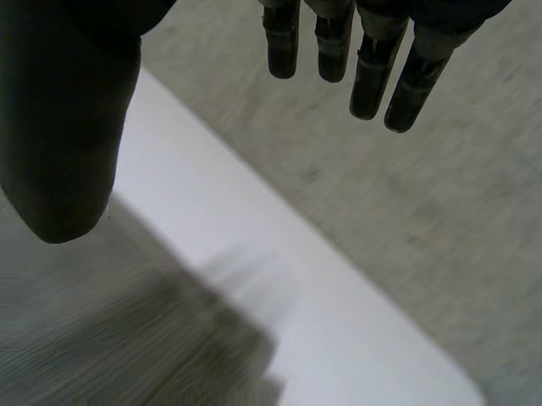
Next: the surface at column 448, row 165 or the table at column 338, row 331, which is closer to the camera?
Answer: The table at column 338, row 331.
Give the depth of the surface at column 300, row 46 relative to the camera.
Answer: About 0.585 metres.
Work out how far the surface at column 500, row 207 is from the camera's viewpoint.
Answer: About 0.496 metres.
